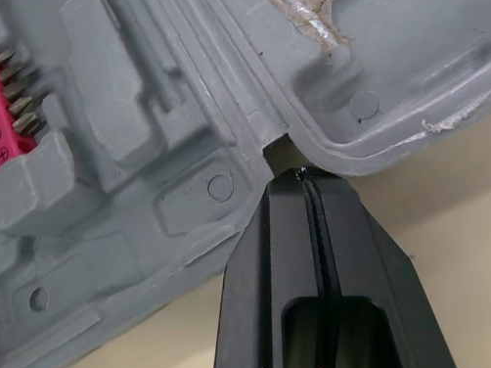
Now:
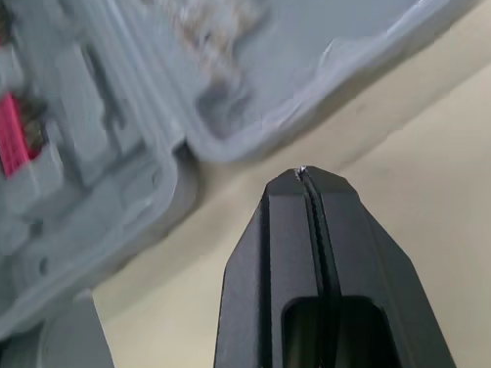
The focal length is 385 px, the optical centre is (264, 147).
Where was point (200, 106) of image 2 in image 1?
[297, 89]
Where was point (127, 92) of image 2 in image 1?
[185, 61]
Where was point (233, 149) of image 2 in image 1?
[366, 156]
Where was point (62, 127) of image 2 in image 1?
[68, 108]
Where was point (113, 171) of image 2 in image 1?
[149, 174]
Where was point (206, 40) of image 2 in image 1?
out of view
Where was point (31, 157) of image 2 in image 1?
[24, 149]
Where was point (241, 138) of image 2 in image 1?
[377, 140]
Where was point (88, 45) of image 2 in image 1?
out of view
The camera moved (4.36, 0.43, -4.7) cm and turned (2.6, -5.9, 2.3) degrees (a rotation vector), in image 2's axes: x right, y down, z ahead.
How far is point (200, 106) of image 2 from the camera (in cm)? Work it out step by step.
Same point in image 1: (297, 89)
Lens distortion: small
Without the rotation = (297, 89) rotated by (-2.6, 5.9, -2.3) degrees = (335, 104)
Shift in x = 335 - 200 = 135 px
Pixels from centre = 335 - 264 = 71 px
Depth = (focal length · move right - pixels from centre · move ahead) / shift = (385 · 4.36 - 71 · (-4.7)) / 135 = (1678.6 - (-333.7)) / 135 = 2012.3 / 135 = 14.9 cm
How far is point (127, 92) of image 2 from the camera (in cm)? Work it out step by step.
Same point in image 1: (185, 61)
Lens distortion: small
Without the rotation = (185, 61) rotated by (-2.6, 5.9, -2.3) degrees = (223, 83)
Shift in x = 223 - 127 = 96 px
Pixels from centre = 223 - 264 = -41 px
Depth = (focal length · move right - pixels from centre · move ahead) / shift = (385 · 4.36 - (-41) · (-4.7)) / 96 = (1678.6 - 192.7) / 96 = 1485.9 / 96 = 15.5 cm
